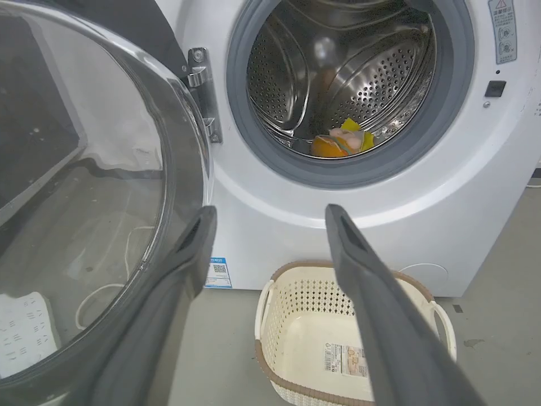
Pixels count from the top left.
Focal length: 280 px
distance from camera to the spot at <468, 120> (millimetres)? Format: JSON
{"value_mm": 392}

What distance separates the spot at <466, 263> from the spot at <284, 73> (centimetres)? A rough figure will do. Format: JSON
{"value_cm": 62}

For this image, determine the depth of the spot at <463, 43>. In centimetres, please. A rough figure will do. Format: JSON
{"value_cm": 33}

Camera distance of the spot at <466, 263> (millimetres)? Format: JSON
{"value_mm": 540}

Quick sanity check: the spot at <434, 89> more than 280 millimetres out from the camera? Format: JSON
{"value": true}

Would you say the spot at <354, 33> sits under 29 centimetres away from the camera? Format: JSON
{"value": false}

